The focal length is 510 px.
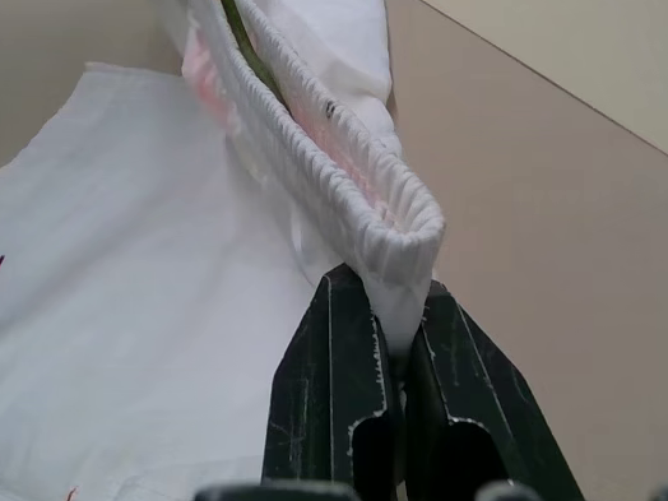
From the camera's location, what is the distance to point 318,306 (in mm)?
69

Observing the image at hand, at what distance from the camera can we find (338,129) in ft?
0.28

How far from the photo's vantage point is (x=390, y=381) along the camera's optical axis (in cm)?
6.0

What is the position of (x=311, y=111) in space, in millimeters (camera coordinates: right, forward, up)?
(-4, 92, 25)

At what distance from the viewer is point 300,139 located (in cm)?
8.5

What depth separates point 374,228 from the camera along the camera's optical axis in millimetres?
66

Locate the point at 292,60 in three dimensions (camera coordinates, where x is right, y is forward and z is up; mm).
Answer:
(-8, 99, 37)

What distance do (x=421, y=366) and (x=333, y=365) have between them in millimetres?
11

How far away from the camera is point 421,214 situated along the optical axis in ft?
0.23

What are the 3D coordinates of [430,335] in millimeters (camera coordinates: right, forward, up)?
(12, 65, -11)

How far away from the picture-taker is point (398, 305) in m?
0.07

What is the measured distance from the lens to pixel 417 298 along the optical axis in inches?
2.63

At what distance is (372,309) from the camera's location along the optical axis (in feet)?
0.23
